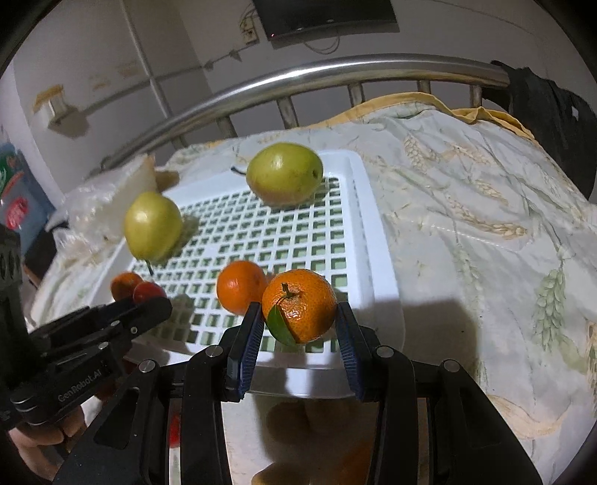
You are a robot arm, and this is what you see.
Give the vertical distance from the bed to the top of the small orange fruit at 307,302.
5.2 cm

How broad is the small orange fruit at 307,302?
3.8 cm

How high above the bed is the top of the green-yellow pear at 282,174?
5.7 cm

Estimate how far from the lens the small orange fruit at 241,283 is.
13.8 cm

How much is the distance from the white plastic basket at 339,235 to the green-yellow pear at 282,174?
7.4 cm

